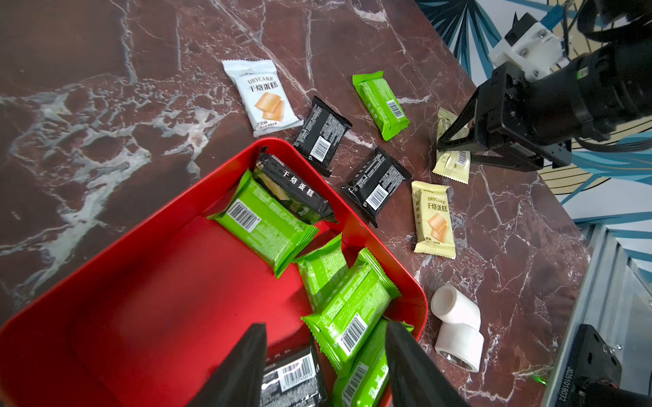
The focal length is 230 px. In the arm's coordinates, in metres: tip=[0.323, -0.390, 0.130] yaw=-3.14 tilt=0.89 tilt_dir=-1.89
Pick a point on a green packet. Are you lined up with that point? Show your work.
Green packet: pixel (254, 218)
Going straight down, the gripper lands at: (277, 312)
Offset right in the image ~ -0.026 m
Offset up in the image ~ 0.070 m
Image right, in the arm's axes = (cos(yaw), sin(yaw)) = (cos(-3.14), sin(-3.14)) = (-1.000, -0.002)
Image up, in the arm's axes = (-sin(yaw), cos(yaw)) = (0.002, -1.000)
Move = offset right * image right + offset up * image up = -0.026 * (-1.000, -0.002) + 0.070 * (0.002, -1.000) = (0.026, -0.070) m
Goal = tip + move = (0.323, -0.390) + (0.026, -0.070) = (0.349, -0.460) m
Length of the move = sqrt(0.026**2 + (-0.070)**2) = 0.075 m
Lined up (within 0.02 m)? 0.075 >= 0.02, so no
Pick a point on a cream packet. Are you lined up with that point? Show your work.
Cream packet: pixel (254, 77)
Going straight down, the gripper lands at: (277, 312)
Offset right in the image ~ -0.041 m
Offset up in the image ~ 0.213 m
Image right, in the arm's axes = (cos(yaw), sin(yaw)) = (cos(-3.14), sin(-3.14)) = (-1.000, -0.002)
Image up, in the arm's axes = (-sin(yaw), cos(yaw)) = (0.002, -1.000)
Move = offset right * image right + offset up * image up = -0.041 * (-1.000, -0.002) + 0.213 * (0.002, -1.000) = (0.041, -0.213) m
Goal = tip + move = (0.323, -0.390) + (0.041, -0.213) = (0.364, -0.603) m
Length of the move = sqrt(0.041**2 + (-0.213)**2) = 0.217 m
Lined up (within 0.02 m)? 0.217 >= 0.02, so no
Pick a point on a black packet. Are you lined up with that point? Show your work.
Black packet: pixel (324, 128)
Going straight down, the gripper lands at: (277, 312)
Offset right in the image ~ 0.037 m
Offset up in the image ~ 0.174 m
Image right, in the arm's axes = (cos(yaw), sin(yaw)) = (cos(-3.14), sin(-3.14)) = (-1.000, -0.002)
Image up, in the arm's axes = (-sin(yaw), cos(yaw)) = (0.002, -1.000)
Move = offset right * image right + offset up * image up = 0.037 * (-1.000, -0.002) + 0.174 * (0.002, -1.000) = (-0.037, -0.174) m
Goal = tip + move = (0.323, -0.390) + (-0.037, -0.174) = (0.286, -0.564) m
Length of the move = sqrt((-0.037)**2 + (-0.174)**2) = 0.178 m
Lined up (within 0.02 m)? 0.178 >= 0.02, so no
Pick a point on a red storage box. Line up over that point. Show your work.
Red storage box: pixel (127, 335)
Going straight down, the gripper lands at: (277, 312)
Offset right in the image ~ -0.101 m
Offset up in the image ~ -0.011 m
Image right, in the arm's axes = (cos(yaw), sin(yaw)) = (cos(-3.14), sin(-3.14)) = (-1.000, -0.002)
Image up, in the arm's axes = (-sin(yaw), cos(yaw)) = (0.002, -1.000)
Move = offset right * image right + offset up * image up = -0.101 * (-1.000, -0.002) + (-0.011) * (0.002, -1.000) = (0.101, 0.011) m
Goal = tip + move = (0.323, -0.390) + (0.101, 0.011) = (0.424, -0.379) m
Length of the move = sqrt(0.101**2 + 0.011**2) = 0.102 m
Lined up already (within 0.02 m)? 0.102 >= 0.02, so no
